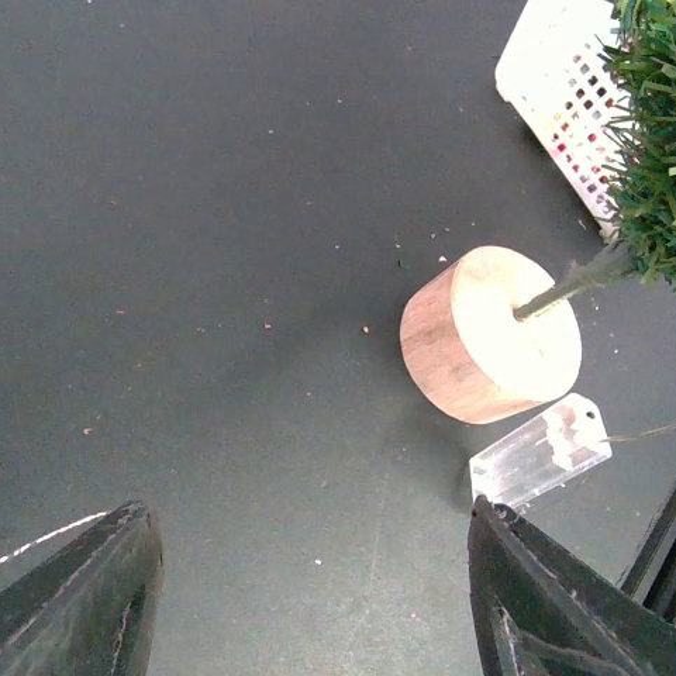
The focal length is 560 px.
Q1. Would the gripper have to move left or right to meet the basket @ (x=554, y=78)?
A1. right

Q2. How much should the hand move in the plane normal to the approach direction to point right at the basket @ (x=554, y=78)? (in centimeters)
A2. right 17.9 and up 7.3

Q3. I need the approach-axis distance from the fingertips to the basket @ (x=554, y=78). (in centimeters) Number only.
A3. 40.1

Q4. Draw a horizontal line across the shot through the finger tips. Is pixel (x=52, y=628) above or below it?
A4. below

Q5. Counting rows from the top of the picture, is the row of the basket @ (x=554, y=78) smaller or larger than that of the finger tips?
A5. smaller

